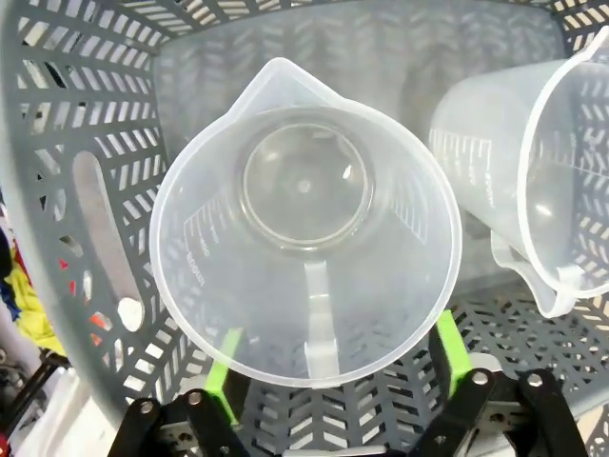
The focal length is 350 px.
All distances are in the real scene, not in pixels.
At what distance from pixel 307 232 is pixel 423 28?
149 mm

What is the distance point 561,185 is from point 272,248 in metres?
0.211

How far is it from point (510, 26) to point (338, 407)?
0.257m

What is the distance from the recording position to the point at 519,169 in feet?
0.296

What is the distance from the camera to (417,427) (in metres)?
0.142

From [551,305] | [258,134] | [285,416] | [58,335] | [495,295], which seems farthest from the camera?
[495,295]

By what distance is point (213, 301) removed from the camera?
0.417 ft

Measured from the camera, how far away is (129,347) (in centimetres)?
13.7

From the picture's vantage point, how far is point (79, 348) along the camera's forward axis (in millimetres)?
105

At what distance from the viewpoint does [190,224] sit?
123 millimetres

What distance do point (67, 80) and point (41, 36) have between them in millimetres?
25

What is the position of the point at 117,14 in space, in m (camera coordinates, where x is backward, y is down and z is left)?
(-0.118, -0.100, 0.086)

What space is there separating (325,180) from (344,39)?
8.6cm

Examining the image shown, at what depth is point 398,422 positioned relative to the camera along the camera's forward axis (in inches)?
5.77

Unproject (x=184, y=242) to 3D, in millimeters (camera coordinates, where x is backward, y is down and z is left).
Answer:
(-117, 3, 43)

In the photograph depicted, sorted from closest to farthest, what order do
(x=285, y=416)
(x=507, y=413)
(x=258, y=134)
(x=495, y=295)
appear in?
1. (x=507, y=413)
2. (x=285, y=416)
3. (x=258, y=134)
4. (x=495, y=295)

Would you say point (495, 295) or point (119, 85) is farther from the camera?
point (495, 295)

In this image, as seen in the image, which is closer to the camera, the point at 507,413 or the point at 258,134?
the point at 507,413

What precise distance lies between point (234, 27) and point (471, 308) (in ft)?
0.783

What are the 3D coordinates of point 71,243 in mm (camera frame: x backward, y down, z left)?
(-112, 4, 90)

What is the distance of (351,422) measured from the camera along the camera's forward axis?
15.3 centimetres

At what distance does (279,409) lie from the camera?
0.168m

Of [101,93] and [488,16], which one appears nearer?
[101,93]
